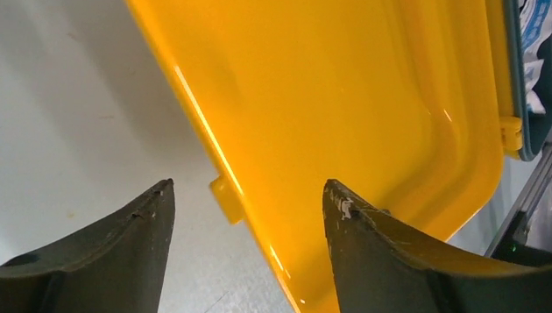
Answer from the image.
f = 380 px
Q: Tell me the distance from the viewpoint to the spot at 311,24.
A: Its depth is about 0.165 meters.
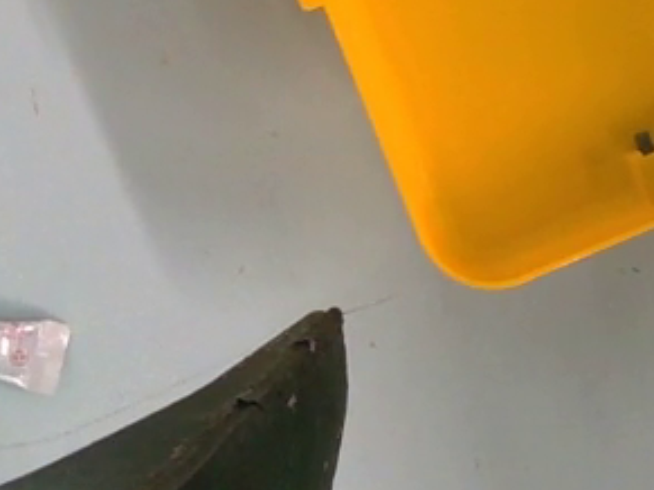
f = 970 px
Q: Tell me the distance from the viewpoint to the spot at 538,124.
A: Its depth is about 0.304 meters.
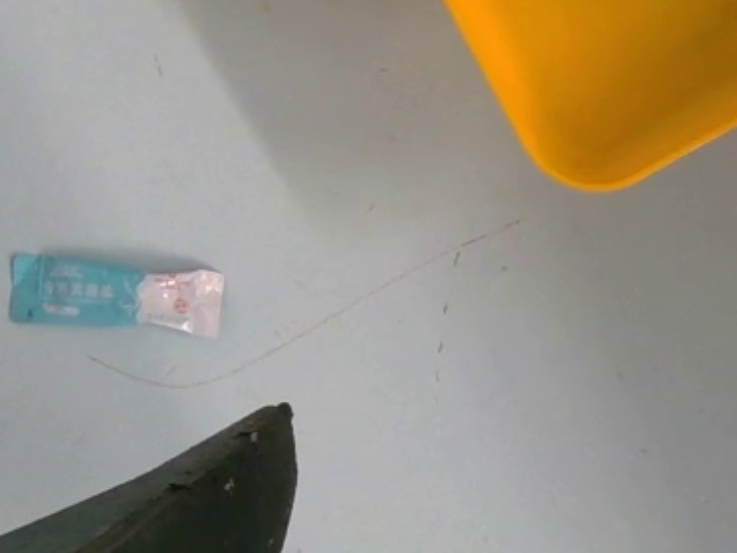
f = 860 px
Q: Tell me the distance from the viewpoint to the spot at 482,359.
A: Its depth is about 0.332 meters.
